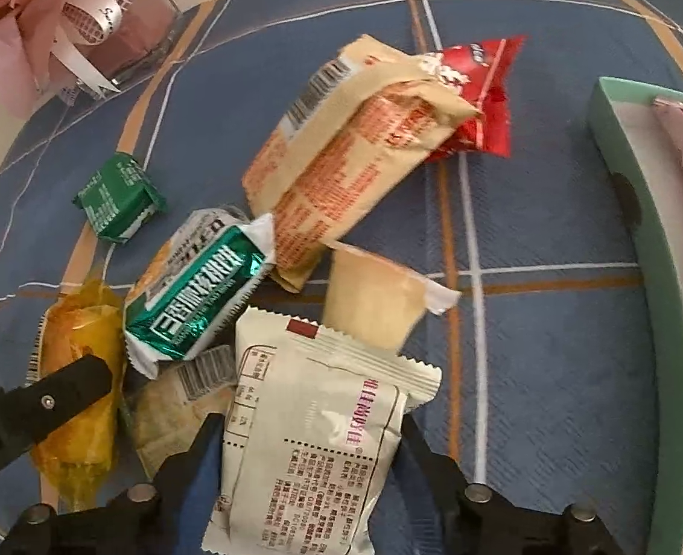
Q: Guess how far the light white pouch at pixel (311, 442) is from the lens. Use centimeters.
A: Approximately 9.6 cm
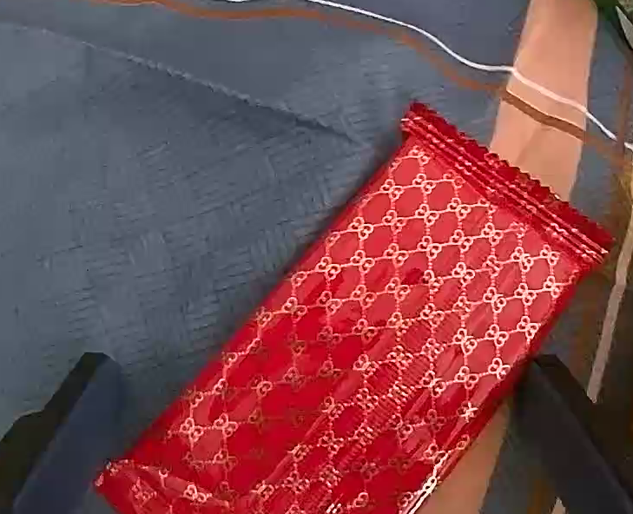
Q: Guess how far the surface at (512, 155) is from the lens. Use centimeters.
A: Approximately 12.8 cm
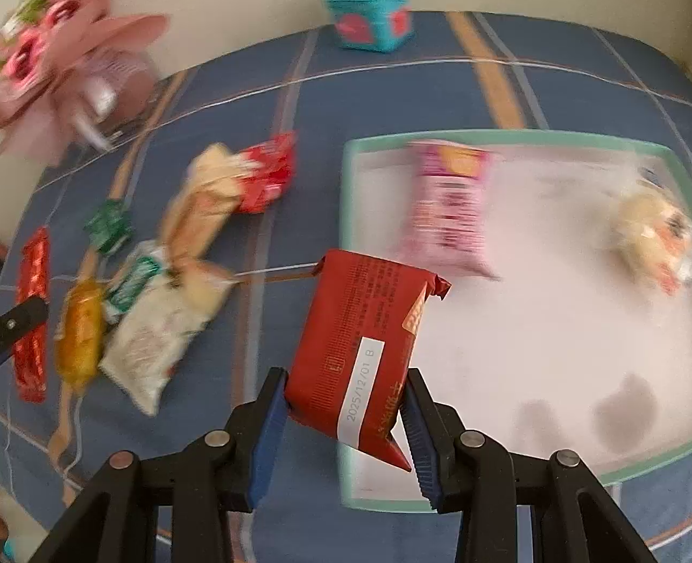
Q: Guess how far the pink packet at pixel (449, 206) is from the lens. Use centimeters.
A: Approximately 17.5 cm
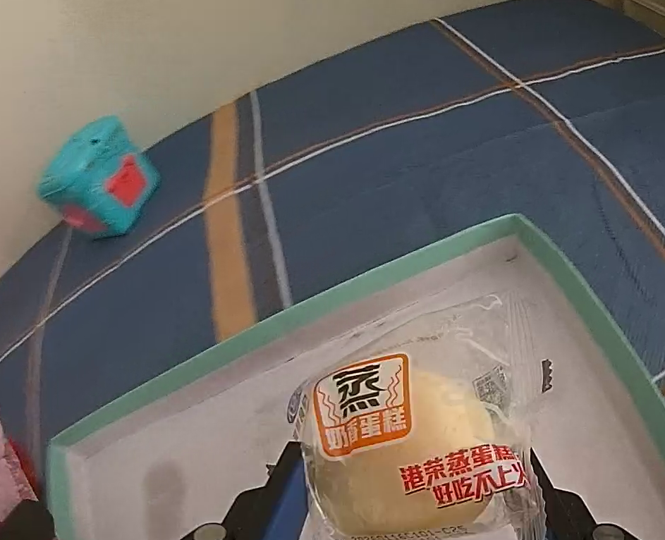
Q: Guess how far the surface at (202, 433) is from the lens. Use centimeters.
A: Approximately 20.3 cm
